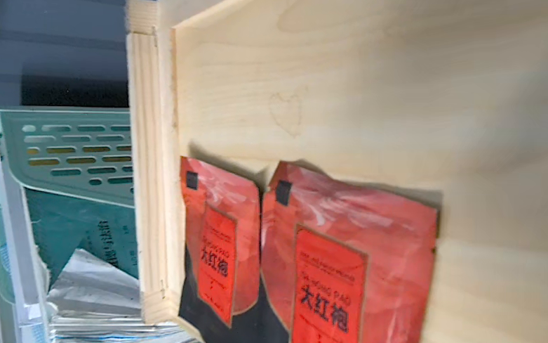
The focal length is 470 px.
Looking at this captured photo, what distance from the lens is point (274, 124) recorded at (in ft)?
0.644

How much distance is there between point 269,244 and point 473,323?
9.0cm

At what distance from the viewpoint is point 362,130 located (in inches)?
6.12

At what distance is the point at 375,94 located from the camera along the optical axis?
150mm

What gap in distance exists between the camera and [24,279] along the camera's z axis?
1.335ft

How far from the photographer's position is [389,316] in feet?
0.466

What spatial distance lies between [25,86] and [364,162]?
0.461 m

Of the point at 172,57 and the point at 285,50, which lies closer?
the point at 285,50

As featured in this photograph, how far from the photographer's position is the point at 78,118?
1.596ft

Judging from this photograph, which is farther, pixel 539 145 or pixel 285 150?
pixel 285 150

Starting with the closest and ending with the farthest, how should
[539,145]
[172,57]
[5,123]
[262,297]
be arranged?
[539,145]
[262,297]
[172,57]
[5,123]

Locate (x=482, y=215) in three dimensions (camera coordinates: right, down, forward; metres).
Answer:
(0.055, 0.011, 0.121)

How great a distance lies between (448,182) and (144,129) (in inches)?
7.86

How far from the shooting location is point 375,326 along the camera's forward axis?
146mm

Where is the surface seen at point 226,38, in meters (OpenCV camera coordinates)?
(-0.021, -0.057, 0.226)

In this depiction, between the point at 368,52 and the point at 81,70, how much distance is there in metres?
0.437

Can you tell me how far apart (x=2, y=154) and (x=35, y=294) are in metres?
0.139

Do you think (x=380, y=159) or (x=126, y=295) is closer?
(x=380, y=159)

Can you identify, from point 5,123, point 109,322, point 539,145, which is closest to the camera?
point 539,145

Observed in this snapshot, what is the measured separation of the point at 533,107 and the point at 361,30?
0.204 ft

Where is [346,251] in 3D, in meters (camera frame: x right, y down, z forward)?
(0.024, 0.025, 0.156)

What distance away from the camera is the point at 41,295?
0.387 meters

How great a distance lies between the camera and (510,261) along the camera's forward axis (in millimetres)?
115
